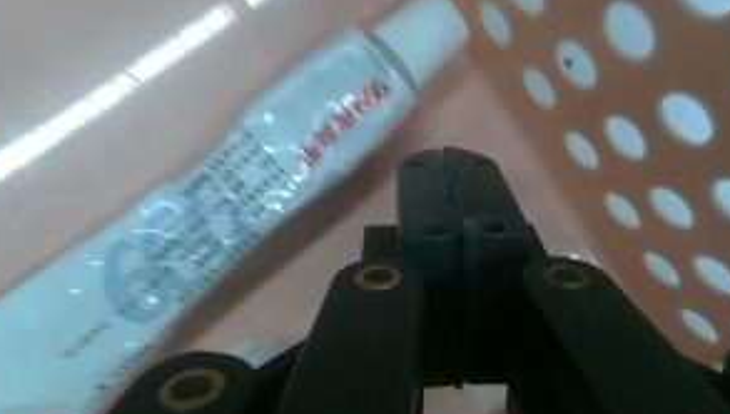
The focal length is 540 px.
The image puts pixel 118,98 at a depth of 12.0 cm.
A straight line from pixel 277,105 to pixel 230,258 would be 3.1 cm long.
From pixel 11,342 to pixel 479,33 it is 11.0 cm.
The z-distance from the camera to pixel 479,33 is 11.1 cm.
